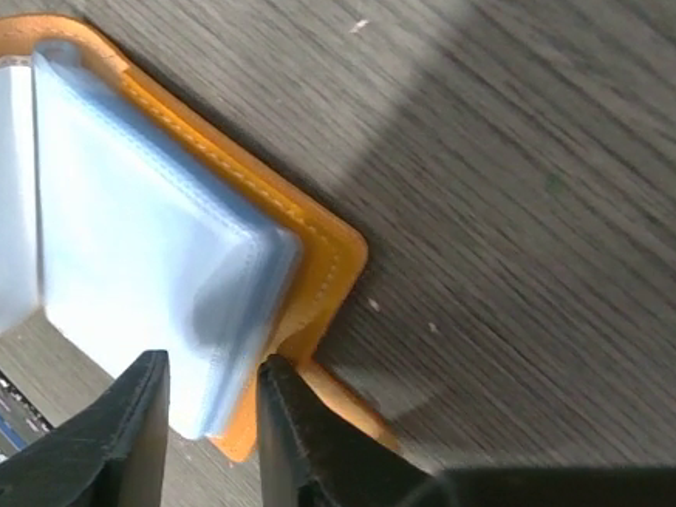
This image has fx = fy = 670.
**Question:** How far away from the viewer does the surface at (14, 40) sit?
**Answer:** That's 12.9 cm.

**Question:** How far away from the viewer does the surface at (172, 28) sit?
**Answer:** That's 11.6 cm.

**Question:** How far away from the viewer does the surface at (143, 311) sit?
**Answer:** That's 15.1 cm.

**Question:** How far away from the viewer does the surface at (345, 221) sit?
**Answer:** That's 11.9 cm.

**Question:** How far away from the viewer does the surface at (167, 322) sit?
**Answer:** That's 14.6 cm.

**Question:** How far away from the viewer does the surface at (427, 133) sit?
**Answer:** That's 10.1 cm.

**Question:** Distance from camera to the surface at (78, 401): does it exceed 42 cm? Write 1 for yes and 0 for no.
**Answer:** 0

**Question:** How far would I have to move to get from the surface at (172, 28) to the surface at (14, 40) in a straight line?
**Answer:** I get 3.8 cm.

